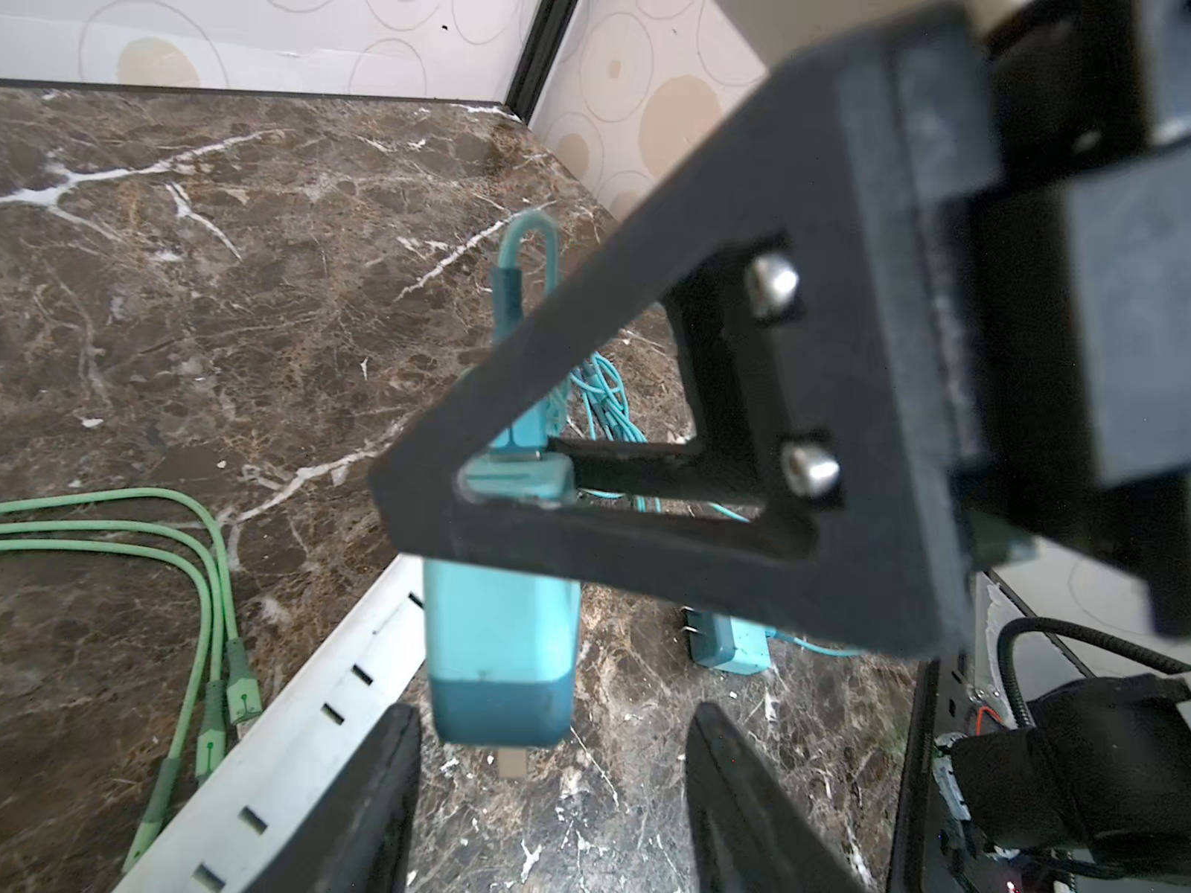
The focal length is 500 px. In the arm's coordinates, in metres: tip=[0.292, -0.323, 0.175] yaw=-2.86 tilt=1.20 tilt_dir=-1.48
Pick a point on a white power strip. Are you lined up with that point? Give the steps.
White power strip: at (228, 832)
Going straight down, the gripper lands at: (552, 728)
Error right in the image: about -0.053 m
Error up in the image: about -0.012 m
Image right, in the arm's axes = (cos(yaw), sin(yaw)) = (cos(-2.86), sin(-2.86)) = (-0.961, -0.278)
Image up, in the arm's axes = (-sin(yaw), cos(yaw)) = (0.278, -0.961)
Move = error right * image right + error up * image up = -0.053 * (-0.961, -0.278) + (-0.012) * (0.278, -0.961) = (0.048, 0.026) m
Goal = tip + move = (0.292, -0.323) + (0.048, 0.026) = (0.340, -0.297) m
Distance to move = sqrt(0.048^2 + 0.026^2) = 0.055 m
Lined up (within 0.02 m)? 0.055 >= 0.02, so no
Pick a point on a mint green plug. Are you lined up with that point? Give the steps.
Mint green plug: at (243, 690)
Going straight down, the gripper lands at: (552, 728)
Error right in the image: about -0.066 m
Error up in the image: about 0.037 m
Image right, in the arm's axes = (cos(yaw), sin(yaw)) = (cos(-2.86), sin(-2.86)) = (-0.961, -0.278)
Image up, in the arm's axes = (-sin(yaw), cos(yaw)) = (0.278, -0.961)
Move = error right * image right + error up * image up = -0.066 * (-0.961, -0.278) + 0.037 * (0.278, -0.961) = (0.074, -0.017) m
Goal = tip + move = (0.292, -0.323) + (0.074, -0.017) = (0.366, -0.340) m
Distance to move = sqrt(0.074^2 + (-0.017)^2) = 0.076 m
Lined up (within 0.02 m)? 0.076 >= 0.02, so no
